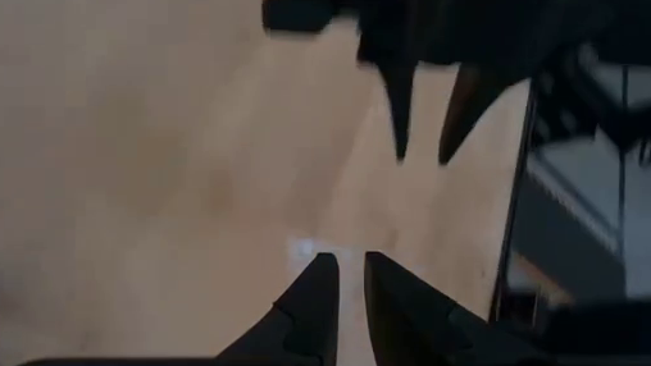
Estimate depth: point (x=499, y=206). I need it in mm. 529
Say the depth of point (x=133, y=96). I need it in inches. 12
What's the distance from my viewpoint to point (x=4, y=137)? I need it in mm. 249
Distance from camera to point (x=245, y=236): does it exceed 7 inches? yep
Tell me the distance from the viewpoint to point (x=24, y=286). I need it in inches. 9
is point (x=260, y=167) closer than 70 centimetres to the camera yep
